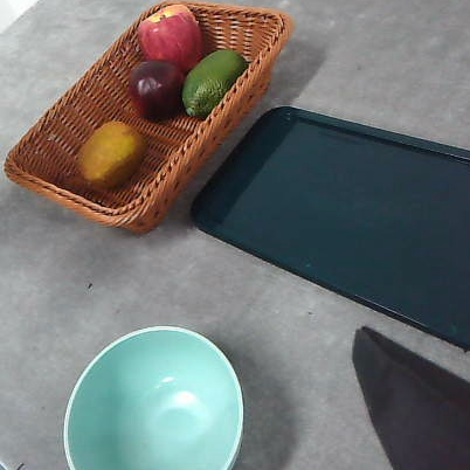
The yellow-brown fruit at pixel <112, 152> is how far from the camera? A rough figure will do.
It's 50 cm away.
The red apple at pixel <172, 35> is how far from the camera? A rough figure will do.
It's 56 cm away.
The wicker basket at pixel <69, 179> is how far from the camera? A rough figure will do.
It's 57 cm away.
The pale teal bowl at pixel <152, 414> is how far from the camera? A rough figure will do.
It's 39 cm away.
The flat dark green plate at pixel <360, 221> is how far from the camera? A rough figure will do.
It's 43 cm away.
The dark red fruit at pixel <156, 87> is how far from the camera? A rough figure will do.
It's 53 cm away.
